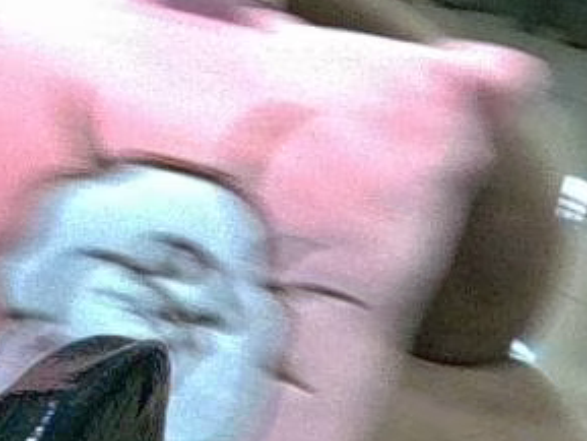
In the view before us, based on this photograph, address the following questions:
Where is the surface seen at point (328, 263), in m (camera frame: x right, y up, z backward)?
(0.011, -0.014, -0.259)

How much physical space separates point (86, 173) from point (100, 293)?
3.4cm

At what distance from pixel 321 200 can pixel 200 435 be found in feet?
0.265

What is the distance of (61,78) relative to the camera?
0.247 m

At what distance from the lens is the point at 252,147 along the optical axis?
0.254 meters

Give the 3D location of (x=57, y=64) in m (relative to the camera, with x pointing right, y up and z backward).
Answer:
(-0.066, 0.044, -0.249)

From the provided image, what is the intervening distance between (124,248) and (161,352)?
14.2cm

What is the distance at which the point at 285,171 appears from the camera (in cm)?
25.6

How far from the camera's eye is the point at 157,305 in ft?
0.799

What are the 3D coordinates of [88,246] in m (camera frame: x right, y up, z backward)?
(-0.057, -0.008, -0.240)

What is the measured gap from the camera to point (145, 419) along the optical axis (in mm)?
95

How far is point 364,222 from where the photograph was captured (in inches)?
10.31

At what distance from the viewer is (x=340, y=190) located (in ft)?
0.854

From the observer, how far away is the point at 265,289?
0.829 feet

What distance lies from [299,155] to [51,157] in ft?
0.232

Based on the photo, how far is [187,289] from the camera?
0.245 metres
